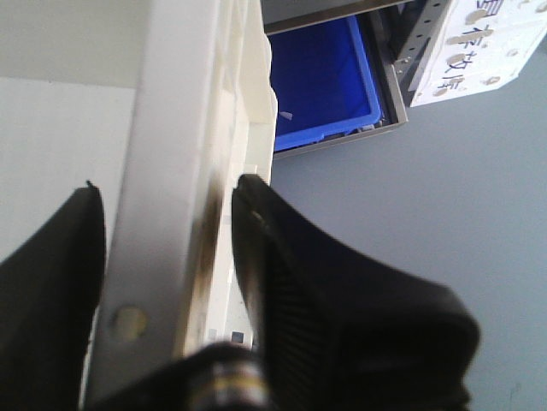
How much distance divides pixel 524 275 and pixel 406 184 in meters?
0.359

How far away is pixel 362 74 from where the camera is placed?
0.856m

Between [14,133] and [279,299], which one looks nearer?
[279,299]

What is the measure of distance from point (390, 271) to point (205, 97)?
0.180 feet

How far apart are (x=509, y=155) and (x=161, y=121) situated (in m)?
1.193

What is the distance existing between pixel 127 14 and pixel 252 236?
0.568 ft

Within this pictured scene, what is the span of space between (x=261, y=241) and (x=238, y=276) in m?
0.033

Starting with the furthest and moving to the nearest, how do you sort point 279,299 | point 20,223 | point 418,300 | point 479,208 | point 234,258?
1. point 479,208
2. point 20,223
3. point 234,258
4. point 279,299
5. point 418,300

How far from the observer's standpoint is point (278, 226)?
89mm

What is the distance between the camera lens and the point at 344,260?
0.075 metres

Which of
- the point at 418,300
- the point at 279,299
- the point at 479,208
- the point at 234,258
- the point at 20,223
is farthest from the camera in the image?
the point at 479,208

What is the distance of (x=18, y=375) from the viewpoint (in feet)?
0.206

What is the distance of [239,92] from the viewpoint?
0.745ft

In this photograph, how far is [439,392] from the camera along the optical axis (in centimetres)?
6.3

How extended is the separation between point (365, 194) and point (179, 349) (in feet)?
3.423

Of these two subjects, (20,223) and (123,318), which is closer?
(123,318)

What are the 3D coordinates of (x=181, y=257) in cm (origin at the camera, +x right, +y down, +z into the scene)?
(-1.8, 1.4, 8.6)

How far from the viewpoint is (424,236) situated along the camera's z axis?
42.00 inches

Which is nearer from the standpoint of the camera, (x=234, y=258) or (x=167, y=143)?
(x=167, y=143)

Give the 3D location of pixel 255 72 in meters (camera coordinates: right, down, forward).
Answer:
(-0.009, -0.064, 0.229)

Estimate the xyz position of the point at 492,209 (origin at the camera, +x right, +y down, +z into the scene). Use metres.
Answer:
(0.560, 0.048, 1.082)

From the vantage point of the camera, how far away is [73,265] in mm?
87

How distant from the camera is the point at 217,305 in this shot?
208 millimetres
